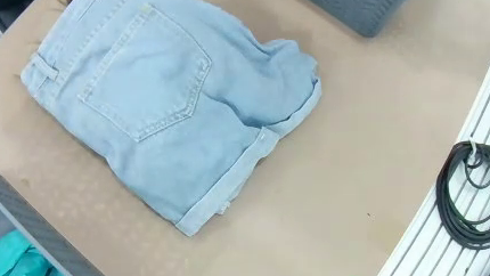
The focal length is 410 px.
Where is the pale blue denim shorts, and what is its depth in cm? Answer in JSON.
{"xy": [156, 76], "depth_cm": 41.7}
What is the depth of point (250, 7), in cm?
52.4
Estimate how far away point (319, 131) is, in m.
0.49
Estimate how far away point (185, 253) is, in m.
0.46
